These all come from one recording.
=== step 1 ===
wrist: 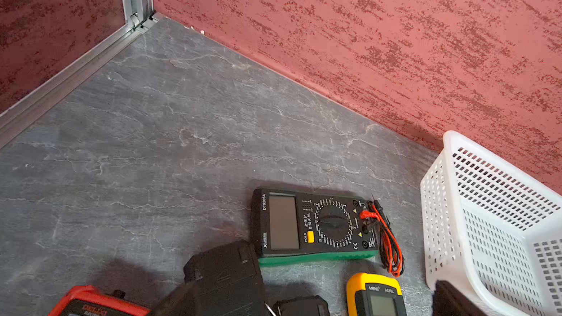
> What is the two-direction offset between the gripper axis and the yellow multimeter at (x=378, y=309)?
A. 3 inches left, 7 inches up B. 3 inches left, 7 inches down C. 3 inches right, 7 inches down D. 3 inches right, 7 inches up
C.
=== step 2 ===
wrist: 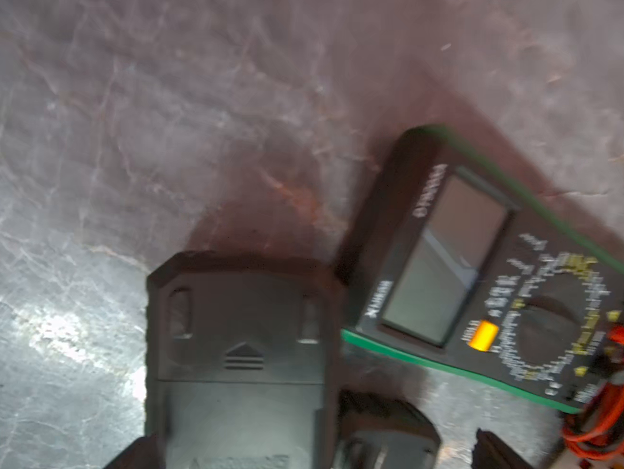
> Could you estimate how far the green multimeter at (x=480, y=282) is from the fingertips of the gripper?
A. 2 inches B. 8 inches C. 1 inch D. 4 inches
D.
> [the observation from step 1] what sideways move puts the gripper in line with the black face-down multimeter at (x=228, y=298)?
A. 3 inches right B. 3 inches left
B.
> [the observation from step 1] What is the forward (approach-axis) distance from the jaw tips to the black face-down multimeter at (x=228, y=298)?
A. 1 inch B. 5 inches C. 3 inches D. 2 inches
C.
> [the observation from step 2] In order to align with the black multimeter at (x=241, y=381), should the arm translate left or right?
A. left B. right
A.
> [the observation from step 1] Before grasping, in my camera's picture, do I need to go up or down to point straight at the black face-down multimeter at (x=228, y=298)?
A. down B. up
A.
